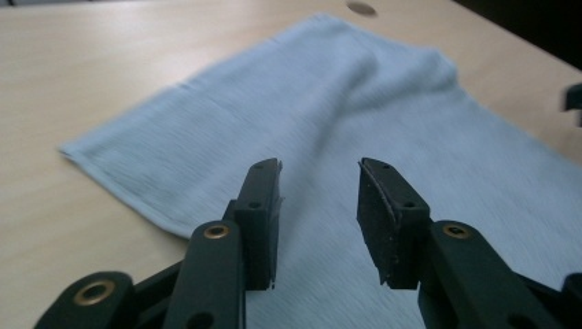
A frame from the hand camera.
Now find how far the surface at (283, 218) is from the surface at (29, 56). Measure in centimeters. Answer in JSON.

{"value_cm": 25.6}

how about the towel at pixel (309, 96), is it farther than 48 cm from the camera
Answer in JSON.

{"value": false}

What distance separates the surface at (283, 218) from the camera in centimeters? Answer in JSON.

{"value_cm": 20.1}

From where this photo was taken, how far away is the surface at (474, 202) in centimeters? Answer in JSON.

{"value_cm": 24.4}

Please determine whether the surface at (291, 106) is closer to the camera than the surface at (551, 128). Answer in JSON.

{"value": true}

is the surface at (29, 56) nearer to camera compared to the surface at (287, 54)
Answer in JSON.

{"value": true}

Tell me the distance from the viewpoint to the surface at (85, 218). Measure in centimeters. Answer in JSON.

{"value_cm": 17.5}

